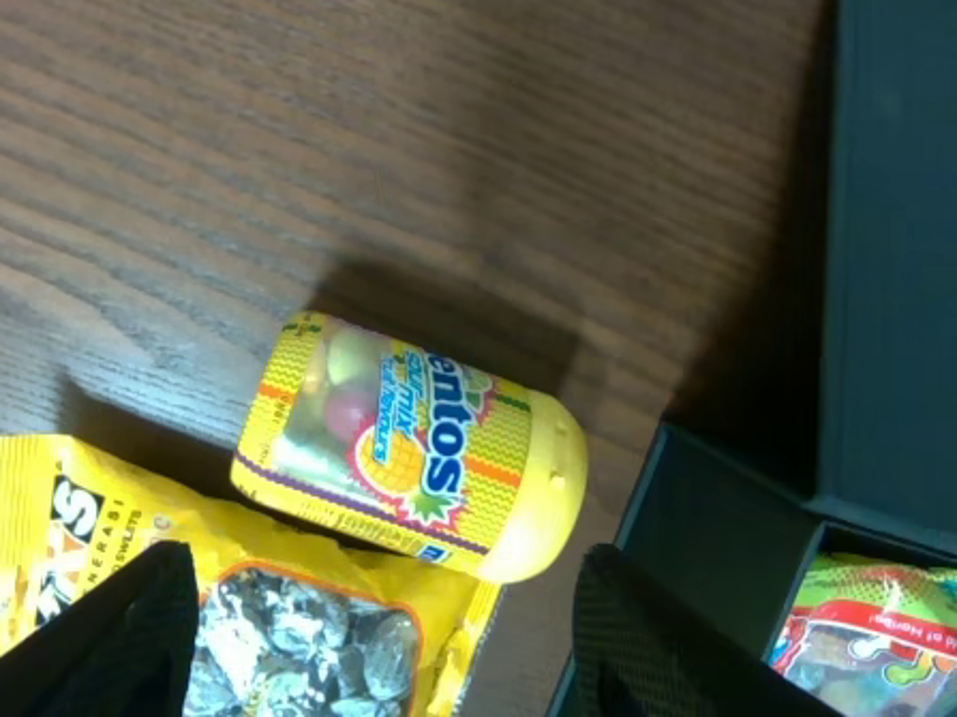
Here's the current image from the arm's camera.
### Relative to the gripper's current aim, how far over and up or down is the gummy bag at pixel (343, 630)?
left 0.011 m, then down 0.104 m

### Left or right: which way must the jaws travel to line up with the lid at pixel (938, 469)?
right

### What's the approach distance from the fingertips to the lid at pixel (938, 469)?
~0.063 m

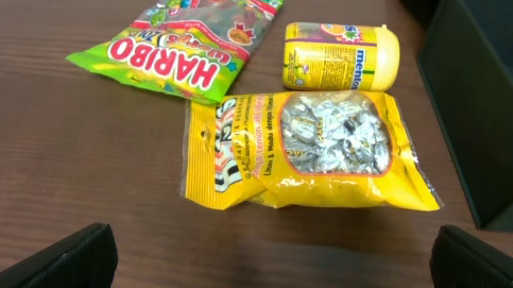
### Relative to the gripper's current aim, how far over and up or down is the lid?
right 0.092 m, then up 0.009 m

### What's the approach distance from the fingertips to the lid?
~0.202 m

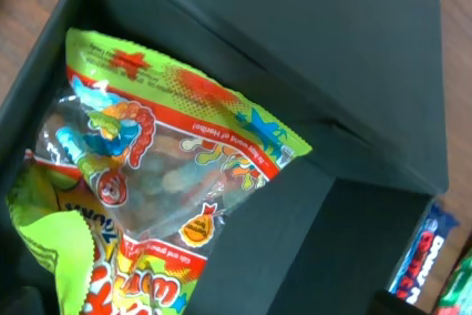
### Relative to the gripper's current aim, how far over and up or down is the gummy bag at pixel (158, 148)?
left 0.020 m, then up 0.008 m

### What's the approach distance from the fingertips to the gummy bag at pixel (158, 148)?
~0.096 m

